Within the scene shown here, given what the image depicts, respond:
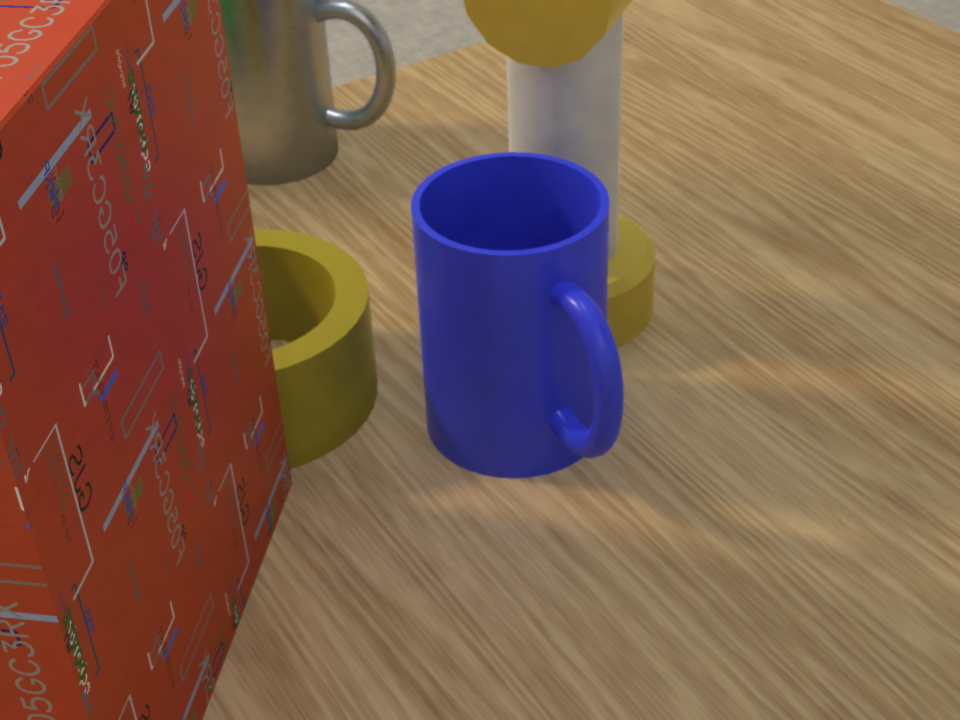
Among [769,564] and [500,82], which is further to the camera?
[500,82]

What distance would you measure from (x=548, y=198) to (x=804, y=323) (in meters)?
0.142

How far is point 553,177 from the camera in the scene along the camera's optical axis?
54.7 centimetres

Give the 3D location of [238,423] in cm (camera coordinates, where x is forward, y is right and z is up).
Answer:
(48.3, -8.0, -2.1)

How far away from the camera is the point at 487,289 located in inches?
19.79

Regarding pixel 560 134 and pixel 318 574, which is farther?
pixel 560 134

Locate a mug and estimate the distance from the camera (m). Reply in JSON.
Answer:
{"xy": [516, 314], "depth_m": 0.508}

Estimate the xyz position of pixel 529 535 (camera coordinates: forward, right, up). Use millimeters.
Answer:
(529, 18, -63)

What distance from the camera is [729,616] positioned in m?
0.495

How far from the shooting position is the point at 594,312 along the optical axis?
1.609 feet

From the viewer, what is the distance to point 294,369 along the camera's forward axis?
1.763 feet

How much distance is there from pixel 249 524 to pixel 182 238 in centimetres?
12.4

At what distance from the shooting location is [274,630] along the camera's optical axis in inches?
19.56

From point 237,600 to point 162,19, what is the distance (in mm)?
201

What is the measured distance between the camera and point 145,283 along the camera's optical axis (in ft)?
1.291

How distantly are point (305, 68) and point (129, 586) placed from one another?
37.1 centimetres

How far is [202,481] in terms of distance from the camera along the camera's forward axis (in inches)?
17.76

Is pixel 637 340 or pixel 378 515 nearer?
pixel 378 515
